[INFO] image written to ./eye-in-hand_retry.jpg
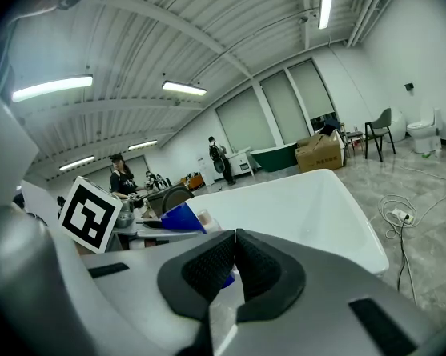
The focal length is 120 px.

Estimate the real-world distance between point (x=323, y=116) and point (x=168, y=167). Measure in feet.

21ft

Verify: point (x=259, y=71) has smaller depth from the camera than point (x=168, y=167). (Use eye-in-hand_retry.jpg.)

yes

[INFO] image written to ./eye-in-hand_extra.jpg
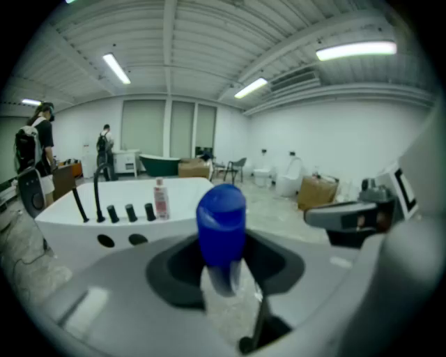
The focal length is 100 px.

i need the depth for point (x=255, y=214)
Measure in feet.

5ft

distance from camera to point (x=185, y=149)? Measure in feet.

12ft

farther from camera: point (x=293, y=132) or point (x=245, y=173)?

point (x=245, y=173)

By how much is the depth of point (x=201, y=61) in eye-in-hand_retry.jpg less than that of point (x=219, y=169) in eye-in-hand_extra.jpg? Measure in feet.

7ft

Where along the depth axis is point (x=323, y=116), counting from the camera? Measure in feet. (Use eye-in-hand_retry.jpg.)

8ft

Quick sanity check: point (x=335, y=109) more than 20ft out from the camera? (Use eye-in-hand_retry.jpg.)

no

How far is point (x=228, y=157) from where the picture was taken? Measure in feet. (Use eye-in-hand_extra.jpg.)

14ft

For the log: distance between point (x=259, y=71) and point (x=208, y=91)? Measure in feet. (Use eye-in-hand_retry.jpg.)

5ft

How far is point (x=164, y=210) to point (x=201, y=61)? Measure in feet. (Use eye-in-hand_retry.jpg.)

9ft

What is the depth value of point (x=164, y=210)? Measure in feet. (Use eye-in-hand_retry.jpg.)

2ft

